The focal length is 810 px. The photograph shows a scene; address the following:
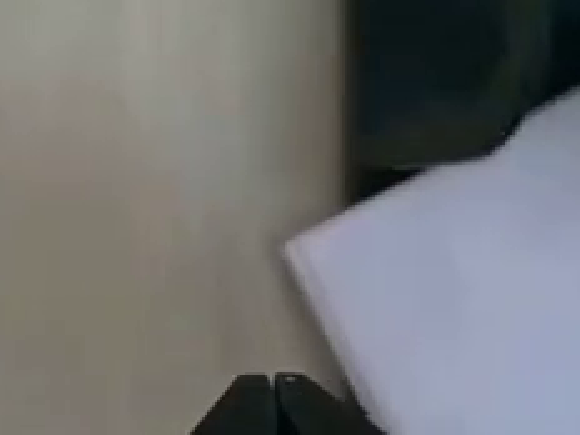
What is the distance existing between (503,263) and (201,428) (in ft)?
0.220

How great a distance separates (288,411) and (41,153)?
5.6 centimetres

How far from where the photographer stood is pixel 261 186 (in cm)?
12.8

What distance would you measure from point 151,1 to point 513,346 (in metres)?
0.079

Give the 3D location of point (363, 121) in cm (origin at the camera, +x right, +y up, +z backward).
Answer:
(1.1, 1.5, -12.9)

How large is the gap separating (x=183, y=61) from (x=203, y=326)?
41 millimetres

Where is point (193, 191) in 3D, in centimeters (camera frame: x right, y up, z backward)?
(-1.5, 0.4, -12.5)

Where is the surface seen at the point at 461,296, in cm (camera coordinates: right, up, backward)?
(2.7, -1.3, -13.2)

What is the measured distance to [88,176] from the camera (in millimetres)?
121

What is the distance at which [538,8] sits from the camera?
0.413 ft

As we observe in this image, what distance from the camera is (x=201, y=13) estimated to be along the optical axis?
124mm

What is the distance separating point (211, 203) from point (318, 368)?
0.106ft

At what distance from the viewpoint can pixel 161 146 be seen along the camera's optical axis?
12.3cm

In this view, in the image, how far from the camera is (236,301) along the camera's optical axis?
0.128 metres

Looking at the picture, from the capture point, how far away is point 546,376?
0.450 feet

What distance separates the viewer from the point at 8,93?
0.383 ft

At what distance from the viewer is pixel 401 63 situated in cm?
12.8

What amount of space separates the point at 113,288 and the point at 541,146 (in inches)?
2.79
